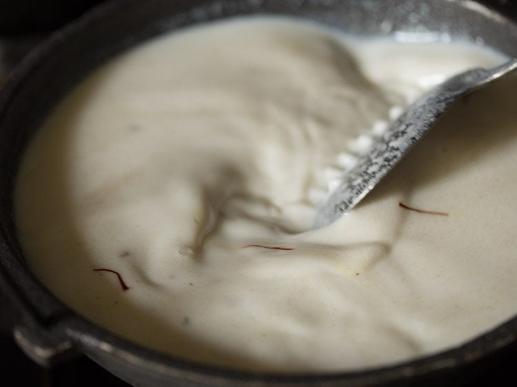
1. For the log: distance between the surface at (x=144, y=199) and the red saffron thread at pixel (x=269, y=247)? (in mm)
around 64 mm
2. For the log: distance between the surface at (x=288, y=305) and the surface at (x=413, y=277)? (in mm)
around 54 mm
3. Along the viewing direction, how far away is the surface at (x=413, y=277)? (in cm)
around 49.1 cm
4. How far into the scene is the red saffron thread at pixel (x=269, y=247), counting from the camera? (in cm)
around 51.2 cm
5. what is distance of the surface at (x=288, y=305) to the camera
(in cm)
around 48.2 cm
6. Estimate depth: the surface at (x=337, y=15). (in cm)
around 65.3 cm
